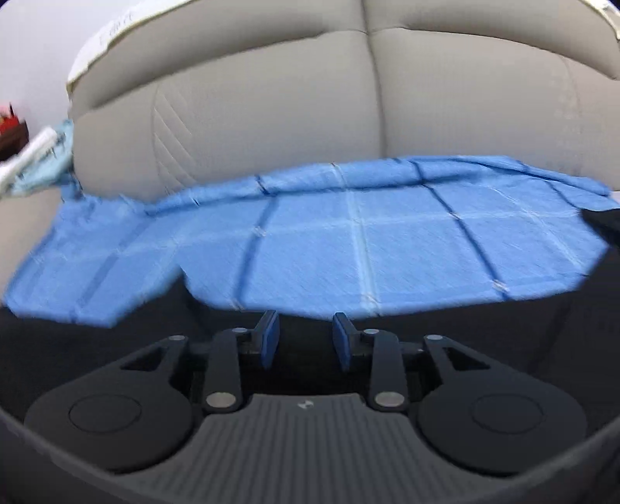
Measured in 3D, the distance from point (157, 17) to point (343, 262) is 0.55 metres.
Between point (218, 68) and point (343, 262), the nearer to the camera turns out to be point (343, 262).
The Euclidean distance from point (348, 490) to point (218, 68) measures 0.51 metres.
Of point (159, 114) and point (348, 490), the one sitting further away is point (159, 114).
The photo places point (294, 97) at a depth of 0.39 metres.
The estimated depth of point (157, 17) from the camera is 0.36 metres.
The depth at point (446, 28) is 0.33 metres.
